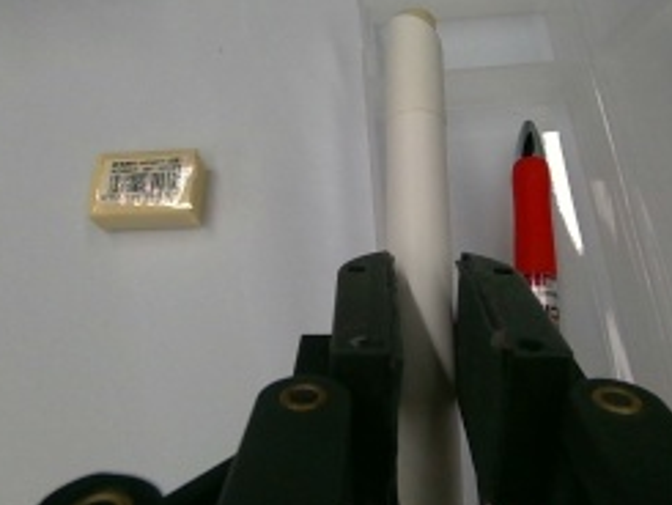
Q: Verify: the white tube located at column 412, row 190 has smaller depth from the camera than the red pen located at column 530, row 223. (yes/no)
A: yes
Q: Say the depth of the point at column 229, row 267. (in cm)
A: The camera is 18.6cm from the point at column 229, row 267.
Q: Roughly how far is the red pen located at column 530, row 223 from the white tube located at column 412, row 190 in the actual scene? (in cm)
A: It's about 8.6cm.
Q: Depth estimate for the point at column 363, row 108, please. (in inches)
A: It's about 8.1in away.
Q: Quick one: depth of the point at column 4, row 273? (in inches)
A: It's roughly 7.6in from the lens.
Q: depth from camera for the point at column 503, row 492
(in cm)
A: About 6.9cm.
